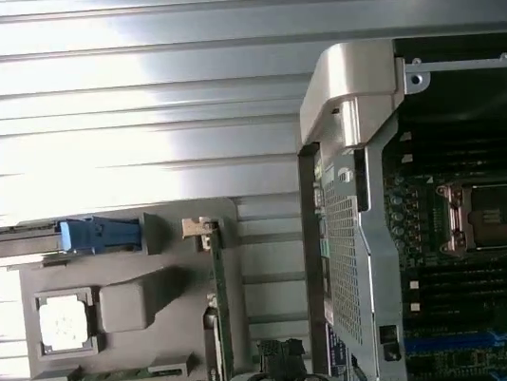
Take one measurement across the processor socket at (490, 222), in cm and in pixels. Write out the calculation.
Physical span ≈ 6.9 cm
Edges: (486, 178), (493, 250)
Span in pixels = √((493 − 486)² + (250 − 178)²) = 72 px
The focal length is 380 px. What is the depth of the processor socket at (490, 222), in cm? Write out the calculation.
Distance from the camera = focal length × physical span / span in pixels = 380 × 6.9 / 72 = 36.4 cm
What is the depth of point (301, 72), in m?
0.371
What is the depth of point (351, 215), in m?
0.232
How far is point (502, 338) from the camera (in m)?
0.353
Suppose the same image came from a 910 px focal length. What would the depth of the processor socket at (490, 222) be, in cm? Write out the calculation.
Distance from the camera = focal length × physical span / span in pixels = 910 × 6.9 / 72 = 87.2 cm
